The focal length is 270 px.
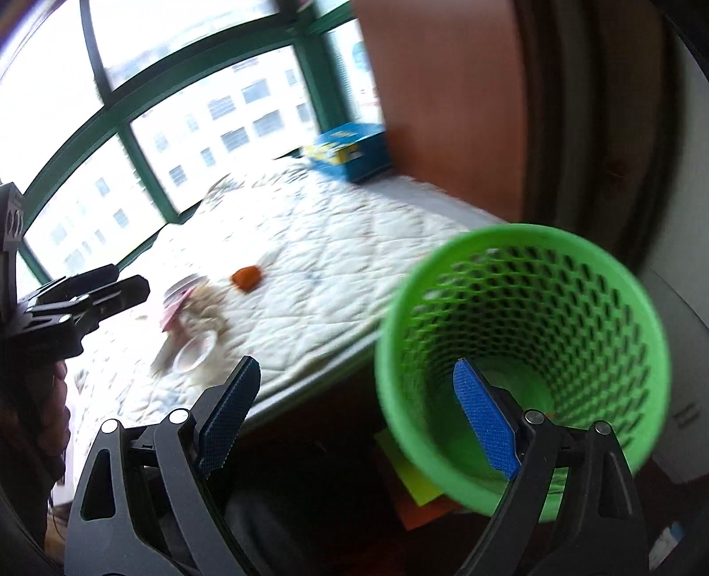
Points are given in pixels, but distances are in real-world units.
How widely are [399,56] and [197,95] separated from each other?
2.137ft

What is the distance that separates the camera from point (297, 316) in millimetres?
317

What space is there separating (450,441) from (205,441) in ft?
1.144

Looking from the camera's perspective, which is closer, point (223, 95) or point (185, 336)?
point (185, 336)

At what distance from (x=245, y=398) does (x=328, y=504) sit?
0.315 metres

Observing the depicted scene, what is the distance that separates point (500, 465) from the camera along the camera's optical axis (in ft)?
0.204

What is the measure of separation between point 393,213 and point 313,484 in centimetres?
41.4

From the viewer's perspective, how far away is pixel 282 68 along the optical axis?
647mm

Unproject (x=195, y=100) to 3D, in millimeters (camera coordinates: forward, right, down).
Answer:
(574, -488, -562)

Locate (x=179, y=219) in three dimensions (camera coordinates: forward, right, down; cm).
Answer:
(74.2, -58.1, -21.7)

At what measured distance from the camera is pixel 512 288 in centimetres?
28.8

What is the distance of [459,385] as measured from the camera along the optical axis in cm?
10.4

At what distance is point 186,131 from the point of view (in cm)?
61.8

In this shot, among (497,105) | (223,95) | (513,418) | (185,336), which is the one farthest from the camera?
(223,95)

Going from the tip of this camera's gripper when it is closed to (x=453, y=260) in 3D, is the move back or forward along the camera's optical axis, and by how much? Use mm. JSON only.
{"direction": "forward", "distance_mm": 124}

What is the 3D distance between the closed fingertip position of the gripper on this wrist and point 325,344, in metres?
0.154

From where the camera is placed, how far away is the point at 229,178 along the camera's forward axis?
28.20 inches

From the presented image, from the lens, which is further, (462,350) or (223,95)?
(223,95)

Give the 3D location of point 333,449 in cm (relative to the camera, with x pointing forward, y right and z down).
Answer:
(36.8, -3.6, 25.2)

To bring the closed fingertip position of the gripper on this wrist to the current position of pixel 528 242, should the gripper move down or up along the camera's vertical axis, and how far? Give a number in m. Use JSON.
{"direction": "up", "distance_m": 0.083}

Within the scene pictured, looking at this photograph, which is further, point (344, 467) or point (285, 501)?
point (344, 467)

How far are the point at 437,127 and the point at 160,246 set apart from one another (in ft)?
2.437

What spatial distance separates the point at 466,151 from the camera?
1.059 ft

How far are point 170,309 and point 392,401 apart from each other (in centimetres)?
31.0

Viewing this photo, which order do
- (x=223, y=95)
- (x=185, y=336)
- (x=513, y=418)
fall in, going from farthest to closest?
(x=223, y=95) → (x=185, y=336) → (x=513, y=418)

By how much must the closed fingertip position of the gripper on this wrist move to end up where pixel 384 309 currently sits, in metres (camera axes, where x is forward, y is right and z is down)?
(0.158, 0.029, -0.012)

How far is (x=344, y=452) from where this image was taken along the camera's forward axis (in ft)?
1.211
